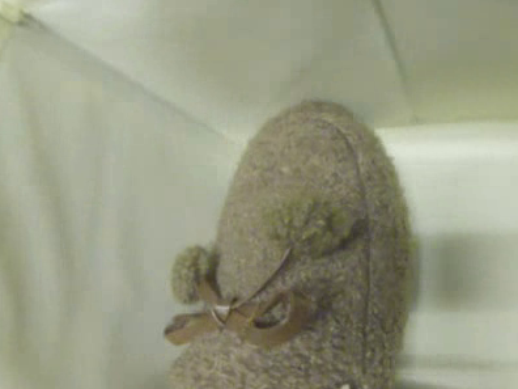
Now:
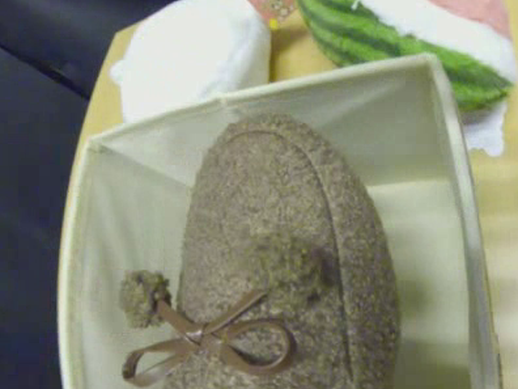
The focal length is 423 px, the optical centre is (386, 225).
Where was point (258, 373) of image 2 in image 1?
moved
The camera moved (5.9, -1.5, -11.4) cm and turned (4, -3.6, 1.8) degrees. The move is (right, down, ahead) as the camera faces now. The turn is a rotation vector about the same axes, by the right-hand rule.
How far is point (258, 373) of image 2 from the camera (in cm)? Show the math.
In image 1: it moved, so can't triangulate
Depth ≈ 11.3 cm
